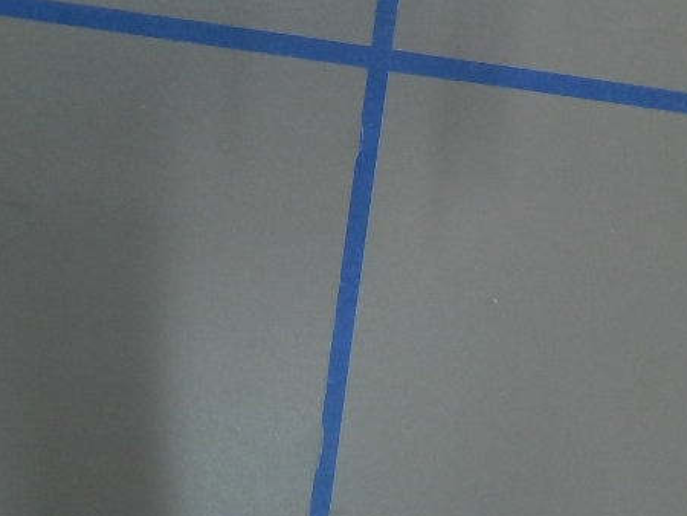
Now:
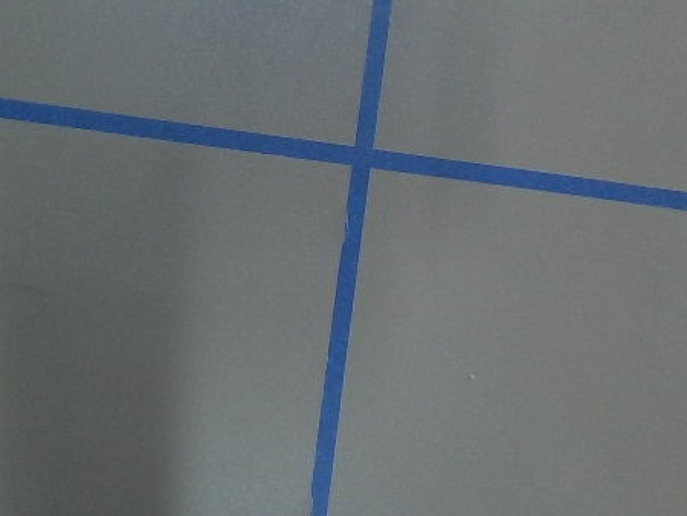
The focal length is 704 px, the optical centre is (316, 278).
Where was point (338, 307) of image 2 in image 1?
[351, 226]
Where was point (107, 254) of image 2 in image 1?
[99, 167]
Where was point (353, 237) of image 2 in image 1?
[368, 149]
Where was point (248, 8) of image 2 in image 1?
out of view
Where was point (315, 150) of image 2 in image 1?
[327, 50]
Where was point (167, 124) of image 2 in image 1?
[161, 20]
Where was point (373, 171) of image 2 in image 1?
[391, 75]
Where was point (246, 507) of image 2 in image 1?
[253, 437]
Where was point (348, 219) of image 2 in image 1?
[364, 128]
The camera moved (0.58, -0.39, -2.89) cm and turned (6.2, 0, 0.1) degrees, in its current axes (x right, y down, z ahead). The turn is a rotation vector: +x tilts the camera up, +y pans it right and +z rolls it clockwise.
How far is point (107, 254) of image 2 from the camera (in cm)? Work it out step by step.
Same point in image 1: (99, 167)
Lens distortion: small
With the camera's turn undone = (99, 167) rotated by (-6.2, 0, -0.1) degrees = (101, 244)
Parallax in y = 244 - 254 = -10 px
Pixels from centre = 244 - 278 = -34 px
Depth = (focal length * move down - pixels from centre * move ahead) / parallax = (704 * (-0.39) - (-34) * (-2.89)) / (-10) = (-274.56 - 98.26) / (-10) = -372.82 / (-10) = 37.3 cm
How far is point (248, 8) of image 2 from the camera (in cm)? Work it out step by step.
Same point in image 1: out of view, so can't triangulate
Depth by eye ~ 37.1 cm
